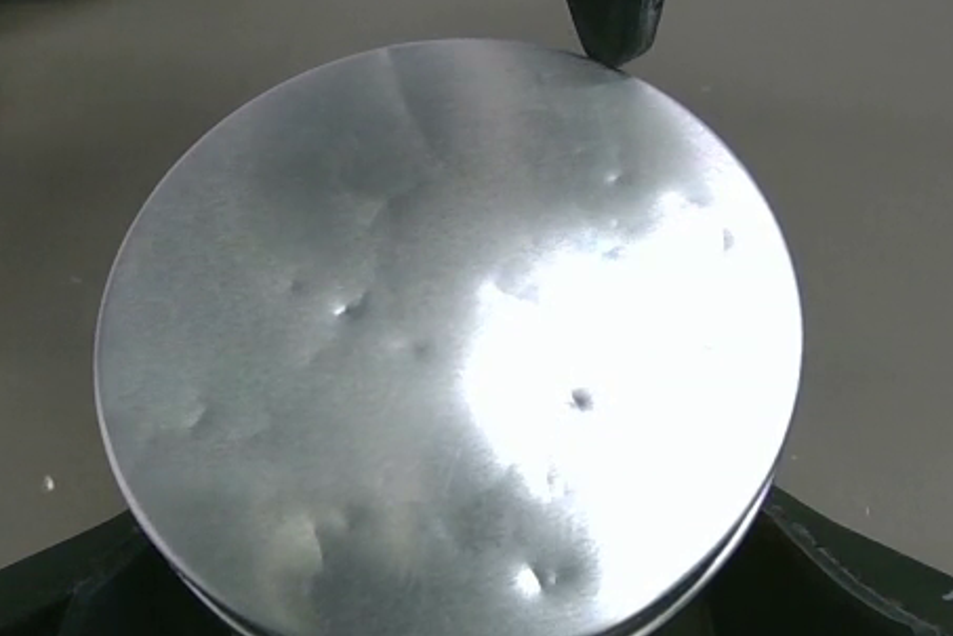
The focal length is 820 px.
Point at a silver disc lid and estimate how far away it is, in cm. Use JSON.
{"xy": [447, 350], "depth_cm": 9.1}
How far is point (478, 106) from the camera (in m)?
0.10
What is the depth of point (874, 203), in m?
0.17
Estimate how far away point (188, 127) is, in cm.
20.0
